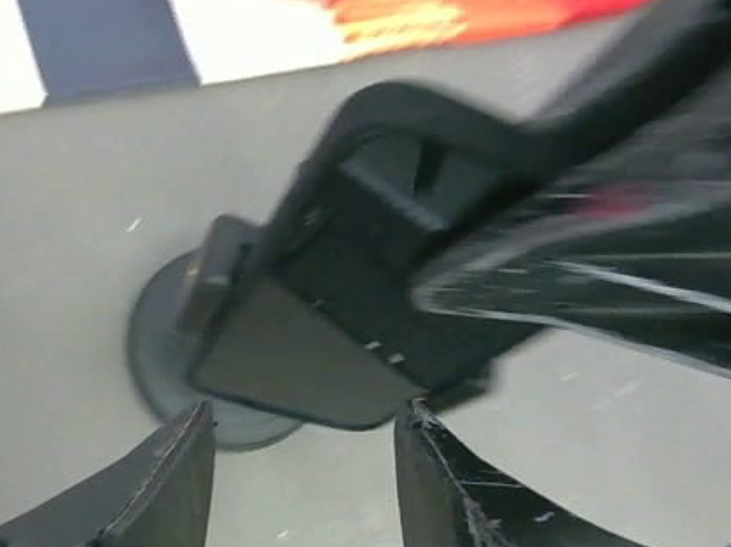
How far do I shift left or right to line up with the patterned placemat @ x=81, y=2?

Left by 131 millimeters.

